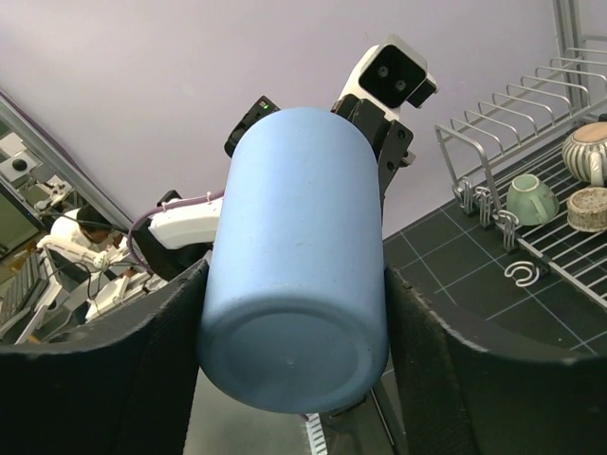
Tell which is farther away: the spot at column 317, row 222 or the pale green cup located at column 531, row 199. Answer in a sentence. Seen from the camera, of the spot at column 317, row 222 and the pale green cup located at column 531, row 199 the further one is the pale green cup located at column 531, row 199.
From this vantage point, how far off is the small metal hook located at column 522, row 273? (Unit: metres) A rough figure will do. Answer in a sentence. Measured from the camera, the small metal hook located at column 522, row 273 is 0.58 metres away.
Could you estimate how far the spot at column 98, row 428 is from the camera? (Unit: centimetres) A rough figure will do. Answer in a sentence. The spot at column 98, row 428 is at a depth of 7 centimetres.
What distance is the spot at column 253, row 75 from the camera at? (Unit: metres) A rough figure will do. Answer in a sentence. The distance between the lens and the spot at column 253, row 75 is 0.72 metres.
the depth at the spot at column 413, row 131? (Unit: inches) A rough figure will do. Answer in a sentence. Along the camera's viewing axis, the spot at column 413, row 131 is 33 inches out.
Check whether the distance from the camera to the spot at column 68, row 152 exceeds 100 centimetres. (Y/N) N
